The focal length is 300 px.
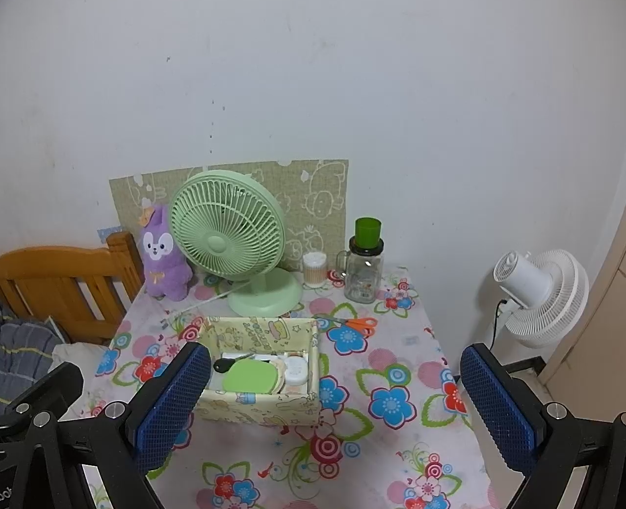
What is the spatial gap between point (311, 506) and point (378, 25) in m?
0.843

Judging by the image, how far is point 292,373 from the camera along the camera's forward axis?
0.457 m

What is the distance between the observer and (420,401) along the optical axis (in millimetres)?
445

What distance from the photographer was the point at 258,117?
585mm

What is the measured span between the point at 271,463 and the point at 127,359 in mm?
378

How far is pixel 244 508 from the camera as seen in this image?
30.2cm

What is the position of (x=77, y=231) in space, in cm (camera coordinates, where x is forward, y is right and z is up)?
(69.4, -70.0, 6.9)

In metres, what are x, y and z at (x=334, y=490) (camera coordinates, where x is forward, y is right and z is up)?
(0.328, 0.023, -0.329)

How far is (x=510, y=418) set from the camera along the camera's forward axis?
0.068m

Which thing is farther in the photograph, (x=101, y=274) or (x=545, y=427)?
(x=101, y=274)

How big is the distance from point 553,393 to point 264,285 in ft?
4.745

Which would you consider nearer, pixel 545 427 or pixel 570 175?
pixel 545 427

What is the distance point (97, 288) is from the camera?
0.766 m

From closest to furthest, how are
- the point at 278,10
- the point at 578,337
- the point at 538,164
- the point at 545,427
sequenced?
the point at 545,427 → the point at 278,10 → the point at 538,164 → the point at 578,337

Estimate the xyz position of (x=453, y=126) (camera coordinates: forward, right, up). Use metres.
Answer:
(0.598, 0.319, 0.297)

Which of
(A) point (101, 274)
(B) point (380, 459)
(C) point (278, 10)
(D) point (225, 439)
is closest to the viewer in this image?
(B) point (380, 459)

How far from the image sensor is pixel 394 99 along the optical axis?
1.867 feet

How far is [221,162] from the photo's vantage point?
634mm

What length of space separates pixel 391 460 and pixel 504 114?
0.769 m

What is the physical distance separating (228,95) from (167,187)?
10.31 inches

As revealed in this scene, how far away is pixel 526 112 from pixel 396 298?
23.27 inches

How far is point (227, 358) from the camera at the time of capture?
0.529m

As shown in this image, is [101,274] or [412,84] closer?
[412,84]
